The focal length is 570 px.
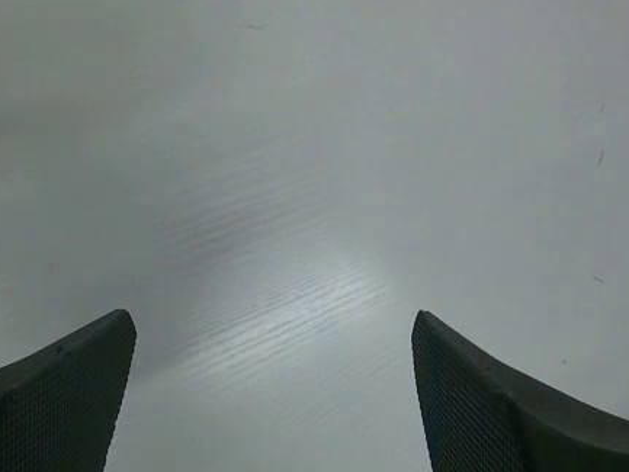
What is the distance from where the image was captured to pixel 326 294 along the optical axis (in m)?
0.299

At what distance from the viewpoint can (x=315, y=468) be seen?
1.020ft

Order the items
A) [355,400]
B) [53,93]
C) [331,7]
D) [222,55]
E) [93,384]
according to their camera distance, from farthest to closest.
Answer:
[355,400]
[331,7]
[222,55]
[53,93]
[93,384]

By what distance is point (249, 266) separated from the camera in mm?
269

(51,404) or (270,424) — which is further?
(270,424)

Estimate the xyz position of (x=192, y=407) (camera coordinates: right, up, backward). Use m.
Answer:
(-0.057, -0.080, -0.261)

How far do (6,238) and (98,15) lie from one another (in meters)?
0.092

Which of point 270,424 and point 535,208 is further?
point 535,208

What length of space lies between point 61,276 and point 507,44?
0.956 feet

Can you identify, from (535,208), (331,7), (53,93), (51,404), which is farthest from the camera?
(535,208)

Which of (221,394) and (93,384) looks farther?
(221,394)

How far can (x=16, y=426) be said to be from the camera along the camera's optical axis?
85mm

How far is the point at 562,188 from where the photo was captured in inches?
16.38

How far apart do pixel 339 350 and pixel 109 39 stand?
7.45 inches

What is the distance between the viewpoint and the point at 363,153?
0.302 meters

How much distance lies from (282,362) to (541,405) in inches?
8.28

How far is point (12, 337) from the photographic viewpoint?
0.212m

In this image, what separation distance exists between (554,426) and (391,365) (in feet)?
0.861

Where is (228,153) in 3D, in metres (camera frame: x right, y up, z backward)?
(-0.038, 0.037, -0.256)

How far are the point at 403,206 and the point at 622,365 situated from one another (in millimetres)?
318

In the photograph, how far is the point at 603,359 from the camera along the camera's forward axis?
488mm

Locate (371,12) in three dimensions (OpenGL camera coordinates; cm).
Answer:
(2.8, 11.3, -29.3)

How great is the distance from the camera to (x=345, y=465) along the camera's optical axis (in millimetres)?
323
